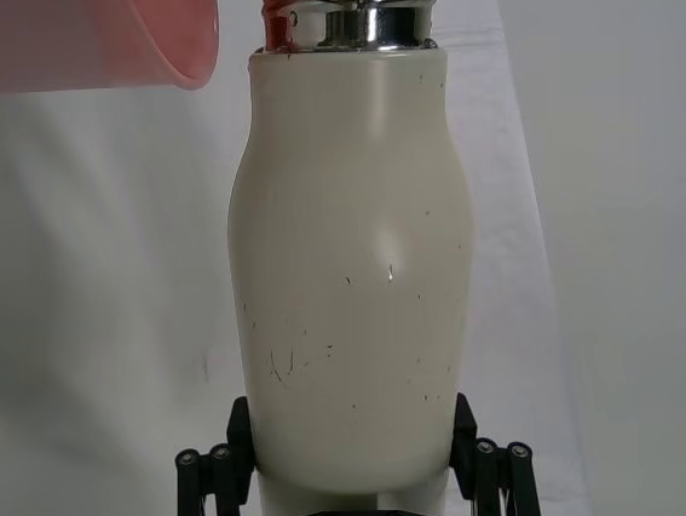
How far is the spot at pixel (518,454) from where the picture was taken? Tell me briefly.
The depth is 0.147 m.
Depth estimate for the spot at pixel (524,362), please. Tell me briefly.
Somewhere near 0.505 m.
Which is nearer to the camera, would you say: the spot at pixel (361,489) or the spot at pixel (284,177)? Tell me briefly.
The spot at pixel (284,177) is closest.
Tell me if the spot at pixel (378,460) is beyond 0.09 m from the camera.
Yes.
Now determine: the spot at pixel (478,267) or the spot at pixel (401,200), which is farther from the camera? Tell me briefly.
The spot at pixel (478,267) is further.
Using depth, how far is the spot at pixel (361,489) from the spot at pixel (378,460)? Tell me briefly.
About 0.011 m.
